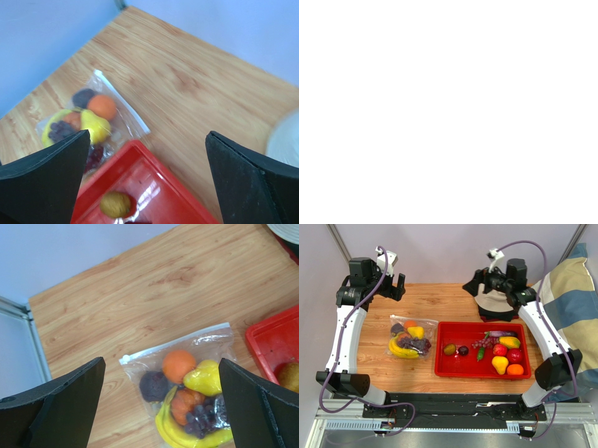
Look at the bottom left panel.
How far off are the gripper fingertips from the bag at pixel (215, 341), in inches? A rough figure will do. Approximately 15 inches.
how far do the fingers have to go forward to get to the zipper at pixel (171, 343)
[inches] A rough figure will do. The zipper at pixel (171, 343) is 9 inches ahead.
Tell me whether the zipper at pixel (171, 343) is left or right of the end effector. Right for the zipper at pixel (171, 343).
